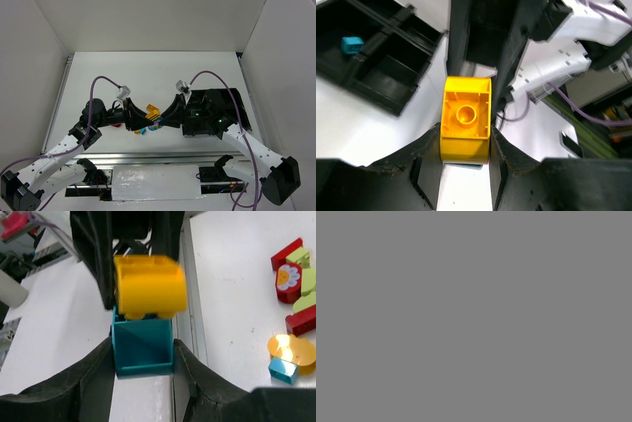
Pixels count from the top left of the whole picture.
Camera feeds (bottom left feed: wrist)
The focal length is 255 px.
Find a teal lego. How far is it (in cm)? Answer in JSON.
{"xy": [143, 345], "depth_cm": 13.8}
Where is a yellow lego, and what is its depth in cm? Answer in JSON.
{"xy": [149, 287], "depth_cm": 11.7}
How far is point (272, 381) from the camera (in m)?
0.364
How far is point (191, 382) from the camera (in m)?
0.083
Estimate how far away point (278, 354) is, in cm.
35.3
